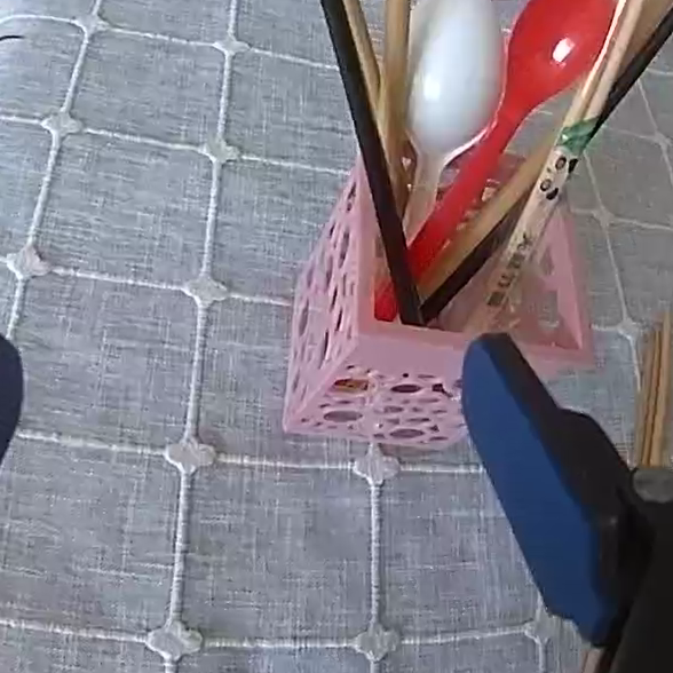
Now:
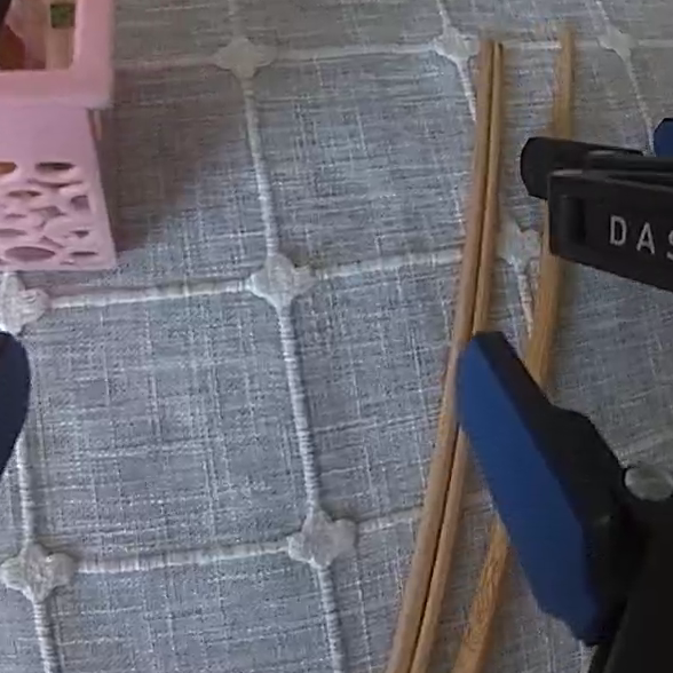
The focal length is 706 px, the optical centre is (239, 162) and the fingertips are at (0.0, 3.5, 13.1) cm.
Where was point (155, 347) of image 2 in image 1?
[460, 501]
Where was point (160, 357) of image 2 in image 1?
[463, 508]
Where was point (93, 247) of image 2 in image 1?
[451, 437]
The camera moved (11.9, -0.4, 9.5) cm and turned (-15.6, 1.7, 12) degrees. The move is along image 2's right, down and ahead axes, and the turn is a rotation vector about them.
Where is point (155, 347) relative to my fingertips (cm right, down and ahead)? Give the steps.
Match in image 1: (460, 501)
Lens distortion: too large to triangulate
Depth by eye ≈ 17.5 cm
Right of the camera = (x - centre x) × depth / focal length = (155 - 239) × 17.5 / 706 = -2.1 cm
Down from the camera = (y - centre y) × depth / focal length = (347 - 162) × 17.5 / 706 = 4.6 cm
Offset = (right, down, depth) - fingertips = (-2.1, 4.6, 17.5) - (0.0, 3.5, 13.1) = (-2.1, 1.1, 4.4) cm
Between the fingers? no
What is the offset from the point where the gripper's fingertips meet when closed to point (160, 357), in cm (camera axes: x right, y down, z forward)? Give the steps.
Match in image 1: (463, 508)
Lens distortion: too large to triangulate
Depth by eye ≈ 17.5 cm
Right of the camera ≈ -2.0 cm
Down from the camera ≈ 5.0 cm
Offset = (right, down, depth) - fingertips = (-2.0, 5.0, 17.5) - (0.0, 3.5, 13.1) = (-2.0, 1.5, 4.4) cm
Between the fingers? no
